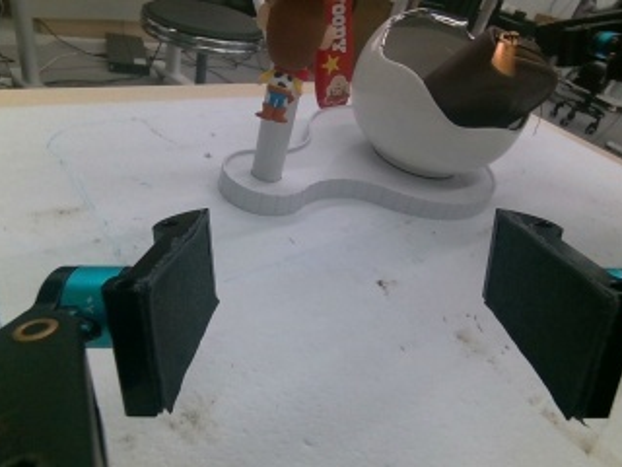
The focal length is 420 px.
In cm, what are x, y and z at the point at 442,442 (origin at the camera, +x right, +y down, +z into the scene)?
(5.4, 8.6, 17.3)

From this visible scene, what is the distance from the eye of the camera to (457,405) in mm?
189

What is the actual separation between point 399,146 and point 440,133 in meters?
0.03

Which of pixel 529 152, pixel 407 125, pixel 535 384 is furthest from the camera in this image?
pixel 529 152

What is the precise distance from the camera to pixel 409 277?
0.830ft

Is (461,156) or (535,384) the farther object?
(461,156)

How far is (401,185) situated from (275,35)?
150mm

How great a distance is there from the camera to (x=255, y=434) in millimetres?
157

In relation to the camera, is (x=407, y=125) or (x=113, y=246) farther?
(x=407, y=125)

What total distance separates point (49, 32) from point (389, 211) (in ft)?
7.86

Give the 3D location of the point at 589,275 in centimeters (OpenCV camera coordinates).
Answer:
(4.9, 0.7, 7.3)

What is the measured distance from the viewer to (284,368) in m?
0.18

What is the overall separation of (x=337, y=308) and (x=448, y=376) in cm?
6.2

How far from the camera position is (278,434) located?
15.9 centimetres

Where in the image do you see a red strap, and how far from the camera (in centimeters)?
(335,47), 22.9 centimeters

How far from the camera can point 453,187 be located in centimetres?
33.4

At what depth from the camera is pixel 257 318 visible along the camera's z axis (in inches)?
7.90

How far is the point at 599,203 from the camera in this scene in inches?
16.66
